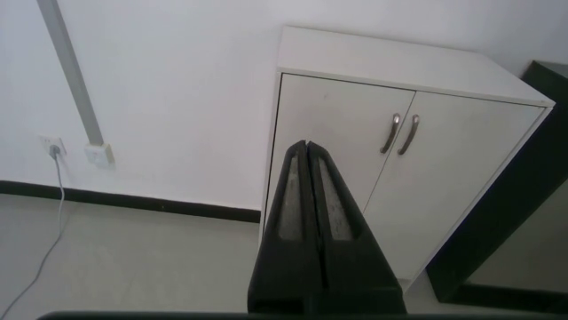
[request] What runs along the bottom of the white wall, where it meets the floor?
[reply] A dark baseboard runs along the bottom of the white wall.
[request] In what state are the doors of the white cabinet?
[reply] The doors of the white cabinet are shut.
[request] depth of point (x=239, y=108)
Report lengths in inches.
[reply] 33.1 in
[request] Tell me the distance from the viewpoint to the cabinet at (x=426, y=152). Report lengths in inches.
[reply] 22.9 in
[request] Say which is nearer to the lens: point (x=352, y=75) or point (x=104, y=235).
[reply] Point (x=352, y=75)
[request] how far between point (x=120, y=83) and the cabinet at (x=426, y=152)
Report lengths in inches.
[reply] 31.5 in
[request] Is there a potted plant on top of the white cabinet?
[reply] No, there is no potted plant on top of the white cabinet.
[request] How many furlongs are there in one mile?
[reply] Eight furlongs
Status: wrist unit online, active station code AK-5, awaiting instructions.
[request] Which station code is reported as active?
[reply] The active station code is AK-5.
